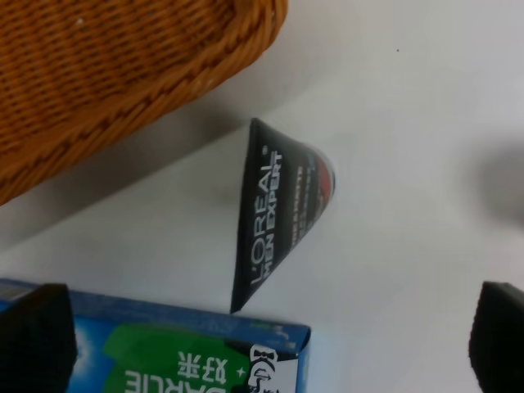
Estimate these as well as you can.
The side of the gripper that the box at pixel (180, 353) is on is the left.
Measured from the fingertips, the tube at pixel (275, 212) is 3.7 inches away.
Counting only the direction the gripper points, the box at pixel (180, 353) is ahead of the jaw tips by 5.7 inches.
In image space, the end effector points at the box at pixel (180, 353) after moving down.
